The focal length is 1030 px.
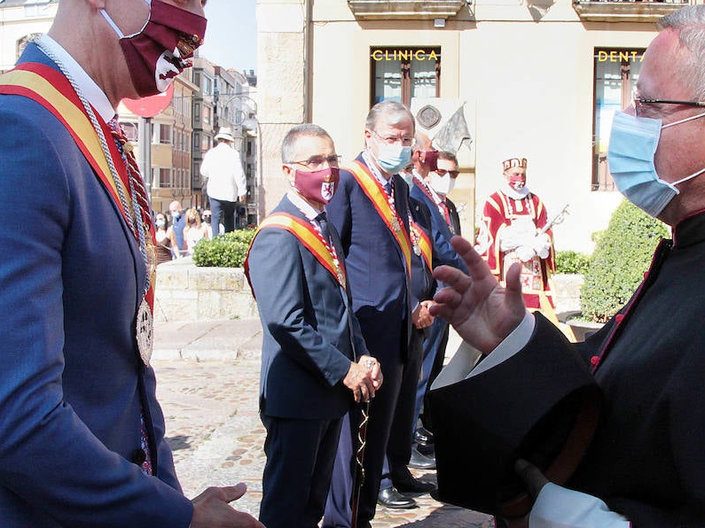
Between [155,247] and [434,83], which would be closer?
[155,247]

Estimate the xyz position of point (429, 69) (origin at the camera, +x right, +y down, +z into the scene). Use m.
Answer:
(1.57, -3.96, 20.92)

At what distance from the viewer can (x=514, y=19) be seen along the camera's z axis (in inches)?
804

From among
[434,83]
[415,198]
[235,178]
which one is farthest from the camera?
[434,83]

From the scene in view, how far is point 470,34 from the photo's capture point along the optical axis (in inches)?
811

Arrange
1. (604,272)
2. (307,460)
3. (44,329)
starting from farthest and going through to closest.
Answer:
(604,272) > (307,460) > (44,329)

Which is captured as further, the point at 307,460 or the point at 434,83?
the point at 434,83

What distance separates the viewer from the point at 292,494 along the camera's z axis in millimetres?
4624

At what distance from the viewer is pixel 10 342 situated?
1.71 meters

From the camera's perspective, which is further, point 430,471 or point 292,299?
point 430,471

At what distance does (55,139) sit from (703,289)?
1194 millimetres

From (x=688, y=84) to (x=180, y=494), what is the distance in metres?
1.27

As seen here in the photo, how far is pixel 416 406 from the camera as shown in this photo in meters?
6.95

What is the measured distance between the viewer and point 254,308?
46.3 ft

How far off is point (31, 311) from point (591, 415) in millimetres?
1041

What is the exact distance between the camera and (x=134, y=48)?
2125mm

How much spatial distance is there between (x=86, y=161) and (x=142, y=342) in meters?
0.38

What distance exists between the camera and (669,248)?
6.99 ft

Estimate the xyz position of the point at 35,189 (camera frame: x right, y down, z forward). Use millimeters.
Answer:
(-542, -128, 1778)

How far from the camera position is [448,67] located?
20.5 metres

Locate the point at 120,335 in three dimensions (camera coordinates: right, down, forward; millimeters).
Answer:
(-447, 138, 1995)

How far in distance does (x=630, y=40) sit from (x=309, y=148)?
54.7 feet

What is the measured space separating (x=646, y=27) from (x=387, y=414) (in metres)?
16.7
